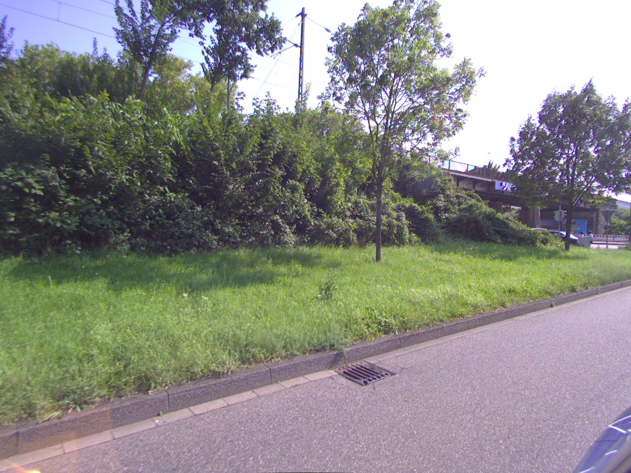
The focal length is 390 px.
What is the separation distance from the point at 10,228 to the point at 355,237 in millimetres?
9801

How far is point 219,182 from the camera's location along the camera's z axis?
11.2 m

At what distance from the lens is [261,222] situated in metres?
12.4

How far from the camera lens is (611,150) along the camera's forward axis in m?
20.6

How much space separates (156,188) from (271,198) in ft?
10.9

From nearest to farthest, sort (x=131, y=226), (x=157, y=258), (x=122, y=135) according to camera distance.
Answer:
(x=157, y=258) < (x=131, y=226) < (x=122, y=135)

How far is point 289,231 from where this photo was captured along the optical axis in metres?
12.5

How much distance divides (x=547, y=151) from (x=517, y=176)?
2.70m

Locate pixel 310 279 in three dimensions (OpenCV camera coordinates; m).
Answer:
(-0.11, 0.87, 8.27)

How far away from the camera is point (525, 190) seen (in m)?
19.9

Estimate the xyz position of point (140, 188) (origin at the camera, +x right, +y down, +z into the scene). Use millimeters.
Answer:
(-4253, -1117, 9406)

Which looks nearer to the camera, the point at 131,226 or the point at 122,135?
the point at 131,226

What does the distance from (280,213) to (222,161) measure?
2.96m

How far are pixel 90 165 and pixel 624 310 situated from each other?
38.5ft

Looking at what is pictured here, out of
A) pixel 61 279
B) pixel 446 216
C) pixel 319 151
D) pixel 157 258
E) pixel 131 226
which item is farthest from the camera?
pixel 446 216

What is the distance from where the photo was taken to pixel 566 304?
8.38m

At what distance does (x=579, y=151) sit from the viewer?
821 inches

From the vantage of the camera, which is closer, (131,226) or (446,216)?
(131,226)

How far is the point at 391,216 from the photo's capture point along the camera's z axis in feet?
54.5

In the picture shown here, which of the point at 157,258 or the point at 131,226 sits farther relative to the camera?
the point at 131,226

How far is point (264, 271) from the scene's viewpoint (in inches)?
328

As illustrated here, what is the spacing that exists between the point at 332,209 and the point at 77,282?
9967 millimetres

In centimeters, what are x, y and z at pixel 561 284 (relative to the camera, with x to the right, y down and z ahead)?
(576, 108, 932)
